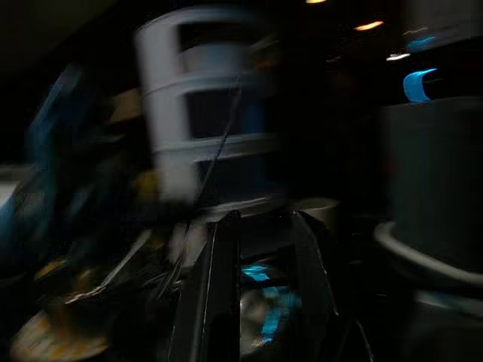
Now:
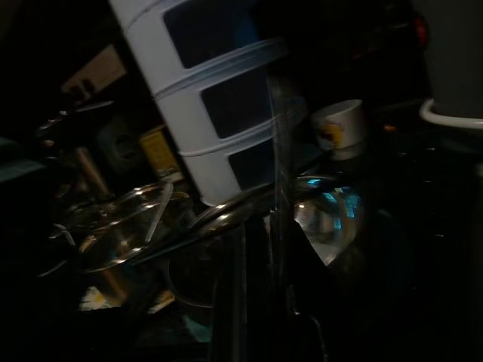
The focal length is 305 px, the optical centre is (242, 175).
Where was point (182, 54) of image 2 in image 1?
[188, 127]
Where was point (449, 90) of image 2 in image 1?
[401, 220]
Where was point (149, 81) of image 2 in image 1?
[155, 139]
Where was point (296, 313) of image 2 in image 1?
on the gripper
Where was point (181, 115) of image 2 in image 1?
[173, 175]
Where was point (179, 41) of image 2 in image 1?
[189, 117]
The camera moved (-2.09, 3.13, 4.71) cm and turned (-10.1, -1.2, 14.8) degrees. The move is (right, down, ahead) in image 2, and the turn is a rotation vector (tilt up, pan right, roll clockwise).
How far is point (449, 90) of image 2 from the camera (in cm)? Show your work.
Same point in image 1: (401, 220)
Lens distortion: small
Corrected for the turn = (401, 220) rotated by (10.1, 1.2, -14.8) degrees = (409, 123)
Disparity in x = 409 - 449 = -40 px
Pixels from centre = 409 - 242 = 167 px
Depth = (focal length · move right - pixels from centre · move ahead) / disparity = (305 · (-2.09) - 167 · 4.71) / (-40) = (-637.45 - 786.57) / (-40) = -1424.02 / (-40) = 35.6 cm
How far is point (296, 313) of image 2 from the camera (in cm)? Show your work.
Same point in image 1: it moves with the camera, so can't triangulate
Depth ≈ 6.3 cm
